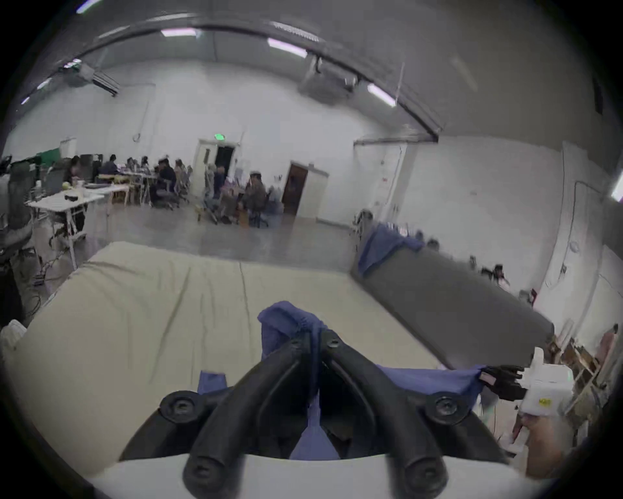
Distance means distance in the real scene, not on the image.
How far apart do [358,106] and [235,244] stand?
24.714 feet

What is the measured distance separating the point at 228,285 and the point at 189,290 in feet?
0.75

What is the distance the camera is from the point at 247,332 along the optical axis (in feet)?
2.25

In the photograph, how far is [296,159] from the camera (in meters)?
6.62

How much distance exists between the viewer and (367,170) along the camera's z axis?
25.690 ft

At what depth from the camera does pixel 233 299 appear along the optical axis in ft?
2.81

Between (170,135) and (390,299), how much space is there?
7.87 m

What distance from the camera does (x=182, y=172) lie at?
3879 mm

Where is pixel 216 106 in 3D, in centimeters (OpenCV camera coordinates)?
(-341.8, -515.5, 470.6)

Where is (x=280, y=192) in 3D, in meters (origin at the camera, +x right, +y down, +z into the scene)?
(-1.209, -2.264, 6.931)

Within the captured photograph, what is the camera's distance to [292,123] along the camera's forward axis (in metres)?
5.99

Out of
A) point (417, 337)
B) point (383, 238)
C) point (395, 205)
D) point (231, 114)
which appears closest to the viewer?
point (417, 337)

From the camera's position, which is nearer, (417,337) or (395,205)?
(417,337)

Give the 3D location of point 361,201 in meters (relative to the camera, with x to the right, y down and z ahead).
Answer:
(2.371, -2.312, 8.348)

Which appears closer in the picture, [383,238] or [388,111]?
[383,238]

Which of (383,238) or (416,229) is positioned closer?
(383,238)

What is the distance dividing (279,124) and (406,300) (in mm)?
7176

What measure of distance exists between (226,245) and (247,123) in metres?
5.33

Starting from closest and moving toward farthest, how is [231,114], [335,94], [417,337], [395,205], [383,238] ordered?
[417,337] < [383,238] < [335,94] < [231,114] < [395,205]

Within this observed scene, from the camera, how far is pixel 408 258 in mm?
1089

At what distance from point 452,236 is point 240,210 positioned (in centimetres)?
671.8

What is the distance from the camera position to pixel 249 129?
5.54 metres

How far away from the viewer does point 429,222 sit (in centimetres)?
622.7
